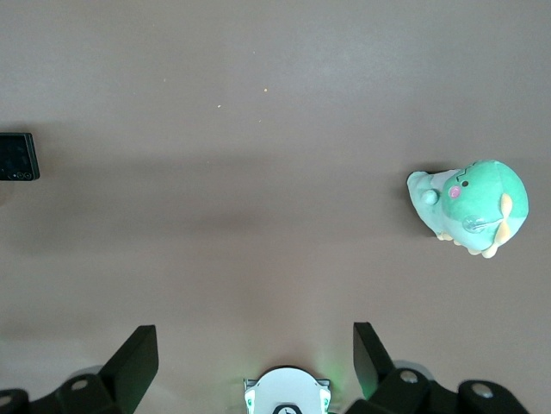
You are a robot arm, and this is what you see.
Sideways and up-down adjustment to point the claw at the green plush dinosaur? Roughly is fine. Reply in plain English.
Relative to where the gripper currently aims, the green plush dinosaur lies 271 millimeters to the right and 30 millimeters up.

